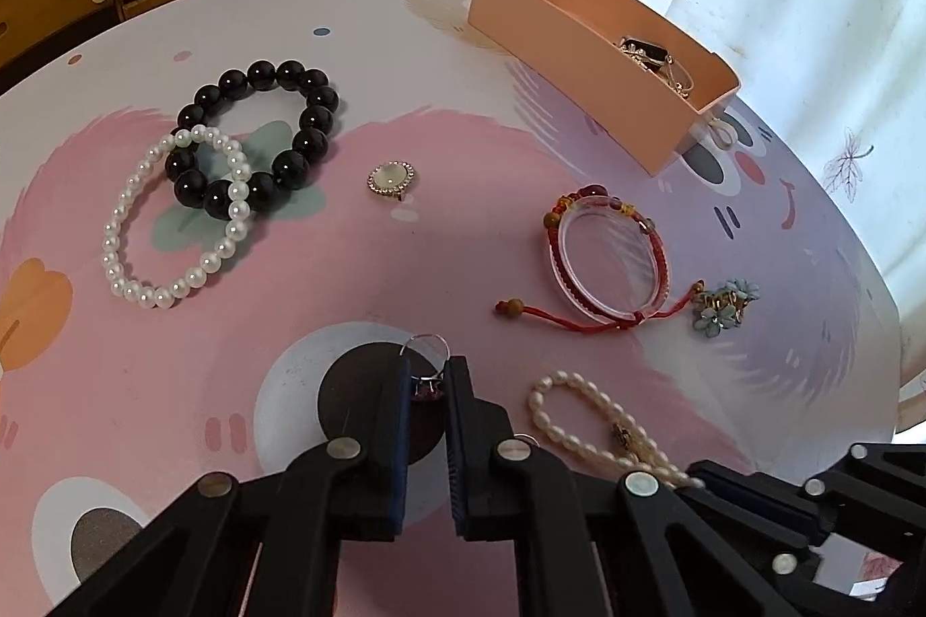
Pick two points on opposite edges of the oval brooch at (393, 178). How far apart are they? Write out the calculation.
Real size ≈ 1.8 cm
Edges: (369, 173), (411, 183)
Size in the image = √((411 - 369)² + (183 - 173)²) = 43 px
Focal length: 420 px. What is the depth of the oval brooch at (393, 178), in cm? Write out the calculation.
Distance = focal length × real size / size in the image = 420 × 1.8 / 43 = 17.6 cm
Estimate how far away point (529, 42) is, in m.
0.224
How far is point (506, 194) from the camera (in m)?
0.175
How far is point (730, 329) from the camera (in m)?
0.157
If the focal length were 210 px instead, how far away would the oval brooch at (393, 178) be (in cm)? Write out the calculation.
Distance = focal length × real size / size in the image = 210 × 1.8 / 43 = 8.8 cm
